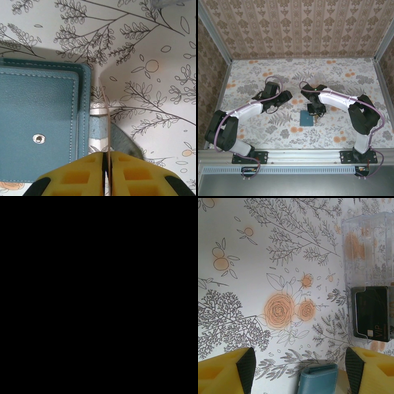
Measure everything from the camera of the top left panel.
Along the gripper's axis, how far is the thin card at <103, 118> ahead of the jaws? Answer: ~3.8cm
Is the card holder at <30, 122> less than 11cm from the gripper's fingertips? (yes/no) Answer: yes
